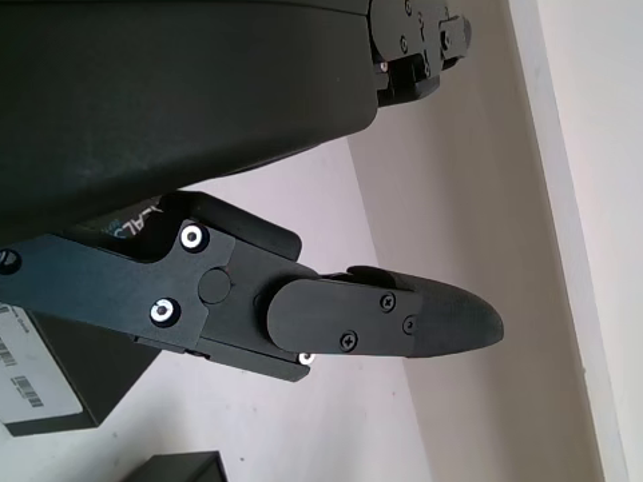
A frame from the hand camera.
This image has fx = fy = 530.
Prompt: Judging by depth only, is the spot at (x=492, y=204) nearer to the viewer than the spot at (x=484, y=462)? Return a boolean.
Response: True

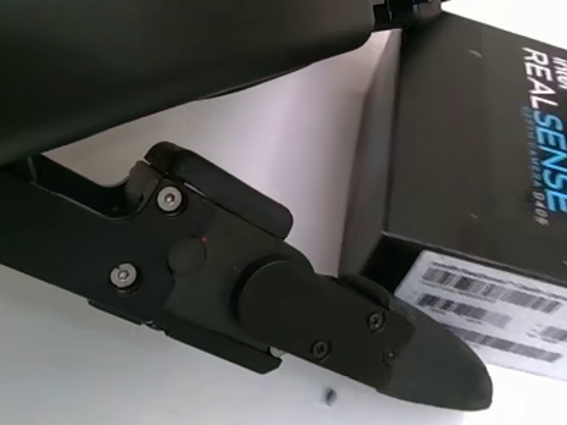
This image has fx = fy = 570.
Prompt: Judging by depth only, is the spot at (x=274, y=275) nearer to the viewer than the spot at (x=510, y=211)? Return a boolean.
Response: True

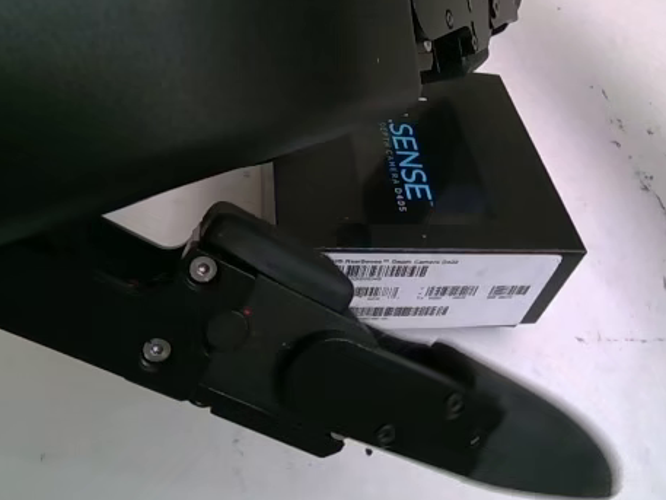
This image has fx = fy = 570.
Prompt: Judging by depth only, is the spot at (x=659, y=182) nearer to the viewer than the spot at (x=136, y=467)? Return a boolean.
Response: False

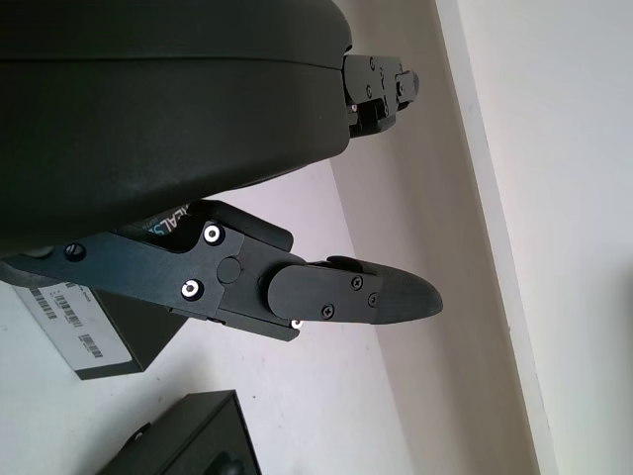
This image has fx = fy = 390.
Prompt: Judging by depth only, is the spot at (x=582, y=104) nearer to the viewer than the spot at (x=60, y=397)? Return a boolean.
Response: False

